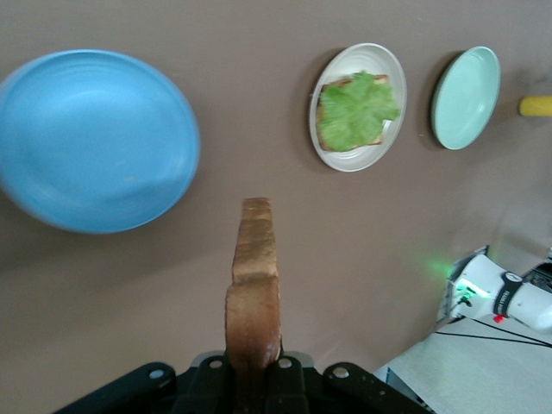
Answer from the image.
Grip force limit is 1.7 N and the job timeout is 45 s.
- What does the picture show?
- A gripper holds a slice of bread above a table with a blue plate, a white plate with lettuce on bread, an empty pale green plate and part of a white robot arm.
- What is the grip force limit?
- The grip force limit is 1.7 N.
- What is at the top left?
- A blue plate
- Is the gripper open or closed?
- The gripper is closed on something it is holding.
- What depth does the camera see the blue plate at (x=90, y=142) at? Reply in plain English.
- The depth is 36.9 cm.
